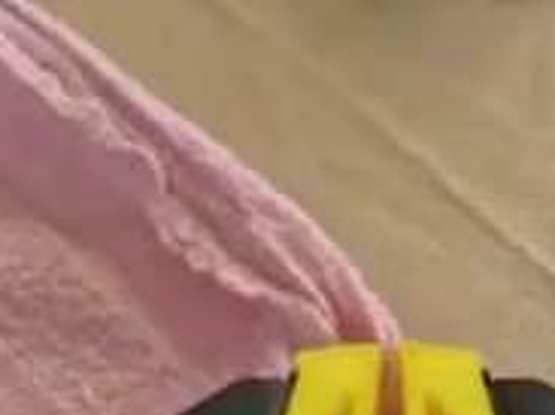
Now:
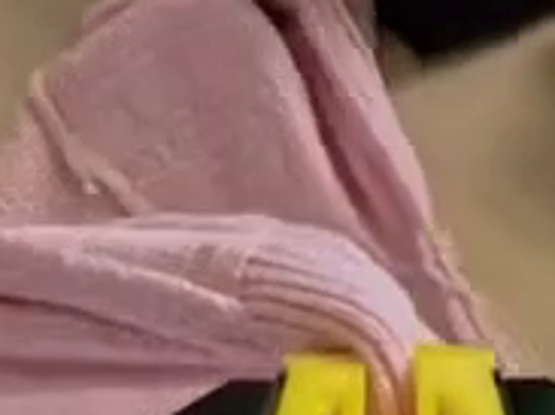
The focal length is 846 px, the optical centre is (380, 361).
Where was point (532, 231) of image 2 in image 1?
out of view
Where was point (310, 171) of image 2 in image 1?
out of view
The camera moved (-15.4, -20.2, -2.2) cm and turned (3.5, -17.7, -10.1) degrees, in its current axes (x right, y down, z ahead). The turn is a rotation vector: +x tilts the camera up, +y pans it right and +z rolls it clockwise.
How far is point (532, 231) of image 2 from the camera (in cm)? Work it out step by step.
Match in image 1: out of view, so can't triangulate
Depth by eye ≈ 34.1 cm
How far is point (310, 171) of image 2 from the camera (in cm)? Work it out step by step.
Match in image 1: out of view, so can't triangulate
Depth by eye ≈ 32.5 cm
